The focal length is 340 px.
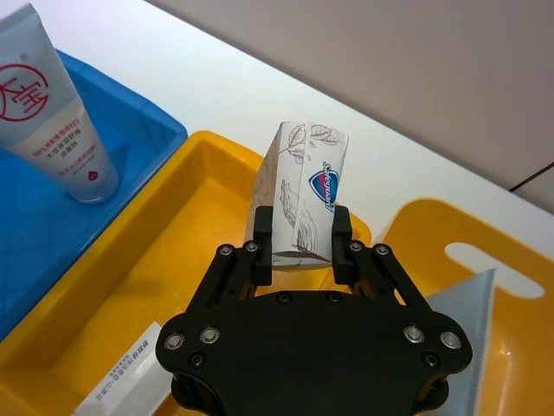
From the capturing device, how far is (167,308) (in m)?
0.283

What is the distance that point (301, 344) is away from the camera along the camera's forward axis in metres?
0.115

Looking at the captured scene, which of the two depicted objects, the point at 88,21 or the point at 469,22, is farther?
the point at 88,21

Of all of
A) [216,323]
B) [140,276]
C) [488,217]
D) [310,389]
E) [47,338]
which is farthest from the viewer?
[488,217]

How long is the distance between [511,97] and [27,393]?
0.425 metres

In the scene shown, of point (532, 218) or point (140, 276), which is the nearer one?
point (140, 276)

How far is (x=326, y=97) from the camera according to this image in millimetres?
382

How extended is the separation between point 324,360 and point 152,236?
22.8cm

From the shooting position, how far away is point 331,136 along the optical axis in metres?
0.172

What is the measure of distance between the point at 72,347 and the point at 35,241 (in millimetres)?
103

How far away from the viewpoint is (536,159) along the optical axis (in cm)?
32.1

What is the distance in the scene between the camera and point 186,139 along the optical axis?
0.292 m

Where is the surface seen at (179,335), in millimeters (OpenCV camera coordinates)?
(-34, 45, 118)

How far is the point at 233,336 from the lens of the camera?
4.64 inches

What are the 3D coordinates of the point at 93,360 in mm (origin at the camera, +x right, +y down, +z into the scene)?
(-146, 121, 265)

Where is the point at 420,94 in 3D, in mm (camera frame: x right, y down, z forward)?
(142, -112, 340)

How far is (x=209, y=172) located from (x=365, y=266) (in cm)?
22.0

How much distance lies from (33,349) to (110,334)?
2.13 inches

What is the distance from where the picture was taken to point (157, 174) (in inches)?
10.74

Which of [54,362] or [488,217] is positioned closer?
[54,362]

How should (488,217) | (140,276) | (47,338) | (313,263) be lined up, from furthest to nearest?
(488,217)
(140,276)
(47,338)
(313,263)

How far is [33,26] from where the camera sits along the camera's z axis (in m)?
0.197

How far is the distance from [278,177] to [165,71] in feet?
0.916
